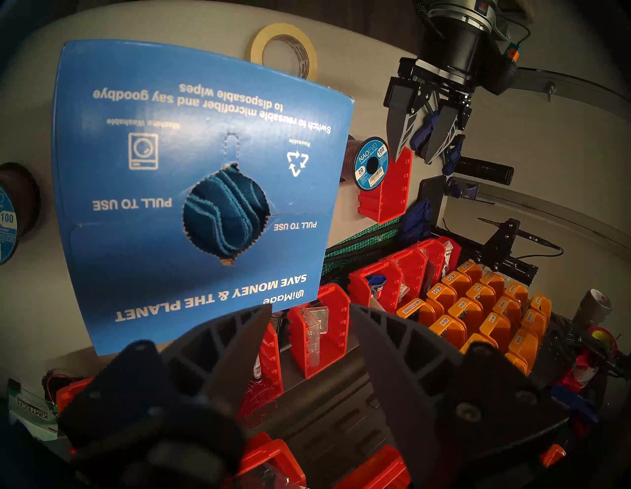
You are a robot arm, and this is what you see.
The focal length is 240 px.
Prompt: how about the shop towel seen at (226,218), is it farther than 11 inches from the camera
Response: nope

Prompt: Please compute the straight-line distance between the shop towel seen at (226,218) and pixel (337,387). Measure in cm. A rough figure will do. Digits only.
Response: 44

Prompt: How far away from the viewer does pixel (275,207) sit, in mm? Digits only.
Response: 168

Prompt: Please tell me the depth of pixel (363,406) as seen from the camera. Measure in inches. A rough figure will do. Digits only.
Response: 16

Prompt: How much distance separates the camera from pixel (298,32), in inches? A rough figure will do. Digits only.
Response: 12

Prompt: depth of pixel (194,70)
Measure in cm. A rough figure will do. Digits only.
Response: 11

